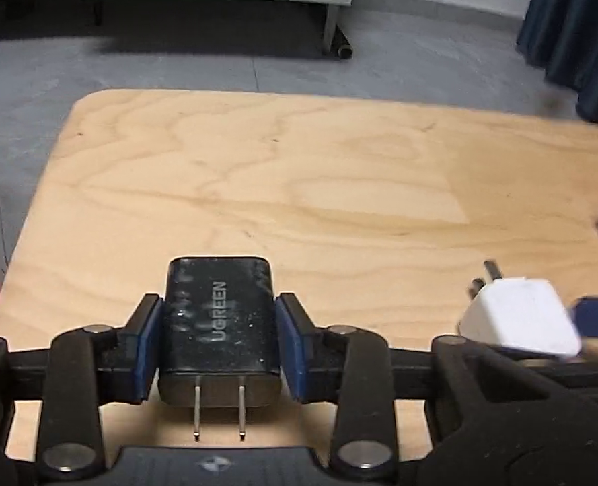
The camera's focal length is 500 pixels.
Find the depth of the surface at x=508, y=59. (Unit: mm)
~1443 mm
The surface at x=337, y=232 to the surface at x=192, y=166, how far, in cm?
~8.5 cm
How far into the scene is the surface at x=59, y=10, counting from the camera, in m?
~1.209 m
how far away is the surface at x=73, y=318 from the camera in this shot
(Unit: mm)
~187 mm
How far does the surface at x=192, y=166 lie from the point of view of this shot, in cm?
~26.2 cm
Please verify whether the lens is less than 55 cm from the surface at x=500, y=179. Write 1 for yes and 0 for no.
1
